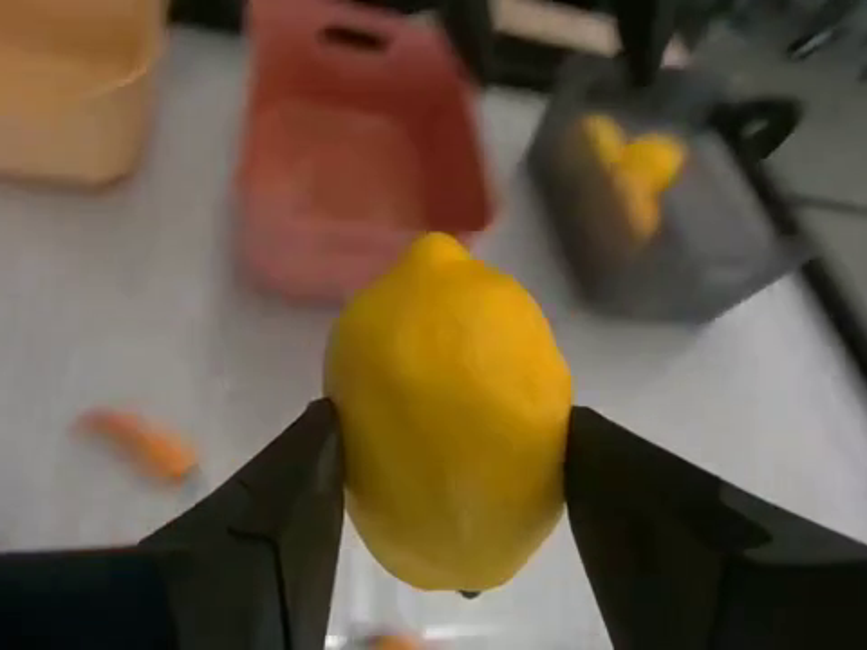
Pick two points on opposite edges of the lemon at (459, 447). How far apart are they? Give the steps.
Actual size ≈ 6.3 cm
Edge pixels: (421, 234), (485, 592)
Apparent size = sqrt((485 - 421)^2 + (592 - 234)^2) = 364 px
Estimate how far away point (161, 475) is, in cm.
26.5
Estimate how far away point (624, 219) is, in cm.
36.6
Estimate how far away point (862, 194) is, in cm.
254.3
